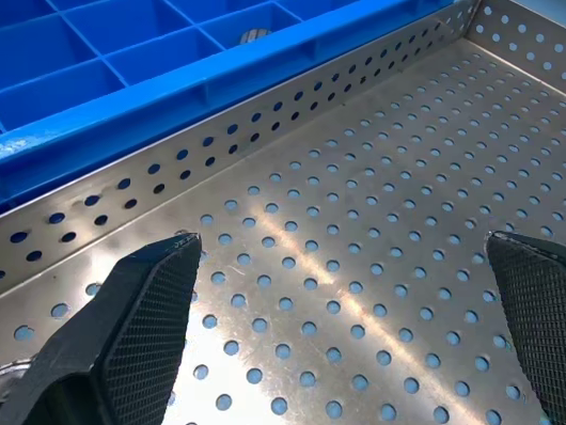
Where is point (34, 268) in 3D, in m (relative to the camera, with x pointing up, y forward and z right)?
(-0.026, 0.196, -0.114)

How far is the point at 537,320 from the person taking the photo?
0.264 ft

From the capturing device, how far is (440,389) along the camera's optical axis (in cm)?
18.3

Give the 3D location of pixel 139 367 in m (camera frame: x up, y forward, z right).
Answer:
(-0.025, 0.068, -0.023)

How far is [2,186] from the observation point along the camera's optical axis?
6.66 inches

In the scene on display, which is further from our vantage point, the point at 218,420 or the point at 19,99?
the point at 19,99

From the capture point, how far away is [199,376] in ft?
0.590

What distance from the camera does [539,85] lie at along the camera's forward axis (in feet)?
1.089

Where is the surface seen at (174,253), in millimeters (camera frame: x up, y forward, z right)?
(-8, 87, -22)

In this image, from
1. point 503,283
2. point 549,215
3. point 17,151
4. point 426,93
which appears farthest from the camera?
point 426,93

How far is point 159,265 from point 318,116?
22.0 centimetres

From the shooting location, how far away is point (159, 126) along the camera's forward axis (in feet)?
0.661

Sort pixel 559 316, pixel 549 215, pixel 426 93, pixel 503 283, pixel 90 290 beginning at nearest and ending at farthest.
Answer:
pixel 559 316, pixel 503 283, pixel 90 290, pixel 549 215, pixel 426 93

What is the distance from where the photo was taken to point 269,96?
227 millimetres

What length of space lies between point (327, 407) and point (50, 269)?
0.141m

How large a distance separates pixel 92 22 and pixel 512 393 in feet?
1.001

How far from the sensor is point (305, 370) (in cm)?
18.4

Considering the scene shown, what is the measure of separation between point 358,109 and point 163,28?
5.69 inches

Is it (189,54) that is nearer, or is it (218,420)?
(218,420)

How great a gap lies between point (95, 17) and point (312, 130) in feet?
0.499

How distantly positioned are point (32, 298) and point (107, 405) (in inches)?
6.29

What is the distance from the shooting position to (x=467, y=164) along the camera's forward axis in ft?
0.878

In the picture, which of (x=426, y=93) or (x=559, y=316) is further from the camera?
(x=426, y=93)
